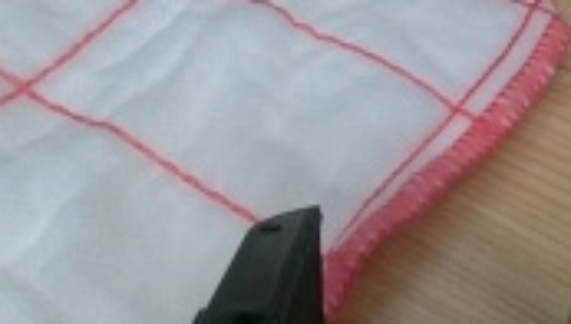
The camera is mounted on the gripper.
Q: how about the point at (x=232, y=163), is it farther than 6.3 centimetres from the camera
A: yes
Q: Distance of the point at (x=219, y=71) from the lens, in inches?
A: approximately 6.4 inches
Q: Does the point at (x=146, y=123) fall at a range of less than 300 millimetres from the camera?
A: yes
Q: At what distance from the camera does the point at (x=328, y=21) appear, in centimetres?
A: approximately 17.0 centimetres
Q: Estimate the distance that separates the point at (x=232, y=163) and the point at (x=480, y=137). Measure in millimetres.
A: approximately 51 millimetres
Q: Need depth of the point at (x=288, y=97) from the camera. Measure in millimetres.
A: approximately 157 millimetres
